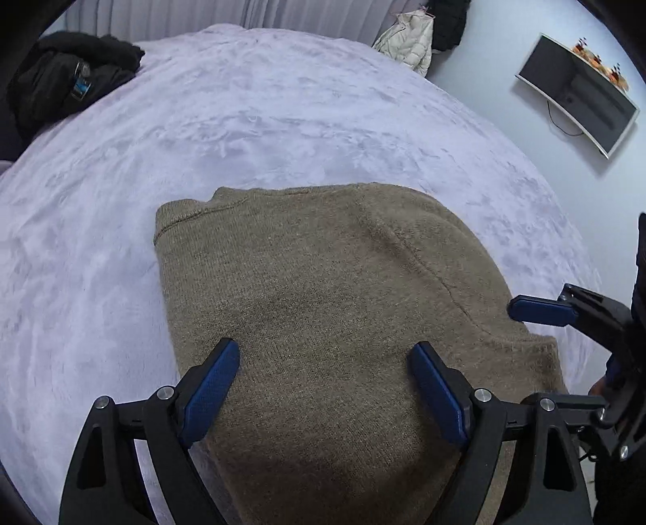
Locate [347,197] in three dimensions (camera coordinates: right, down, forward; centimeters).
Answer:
(1.6, -5.6, 17.1)

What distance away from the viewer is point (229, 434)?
0.083 m

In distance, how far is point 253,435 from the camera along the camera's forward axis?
0.084 metres

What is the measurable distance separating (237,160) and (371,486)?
0.267 m

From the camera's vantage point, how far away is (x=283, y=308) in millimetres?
119

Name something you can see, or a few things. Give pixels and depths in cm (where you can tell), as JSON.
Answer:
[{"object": "wall-mounted screen", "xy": [582, 92]}, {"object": "folded brown knit sweater", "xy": [323, 290], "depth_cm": 12.7}, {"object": "hanging white puffer jacket", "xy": [407, 40]}, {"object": "lavender fleece blanket", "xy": [263, 121], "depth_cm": 26.0}]

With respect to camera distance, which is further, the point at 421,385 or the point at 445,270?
the point at 445,270

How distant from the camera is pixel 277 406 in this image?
0.304ft

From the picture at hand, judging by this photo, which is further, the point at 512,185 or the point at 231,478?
the point at 512,185

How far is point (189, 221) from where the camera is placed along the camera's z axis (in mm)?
140

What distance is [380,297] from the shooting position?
5.07 inches

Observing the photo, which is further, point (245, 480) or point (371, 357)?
point (371, 357)

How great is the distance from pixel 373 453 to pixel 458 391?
0.046 meters

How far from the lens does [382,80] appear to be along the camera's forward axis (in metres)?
0.481

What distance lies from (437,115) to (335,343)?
0.559m

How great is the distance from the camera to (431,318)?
0.125 m

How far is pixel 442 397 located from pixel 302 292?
0.082 meters

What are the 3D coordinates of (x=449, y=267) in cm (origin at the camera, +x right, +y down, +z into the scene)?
(7.9, -0.5, 14.4)
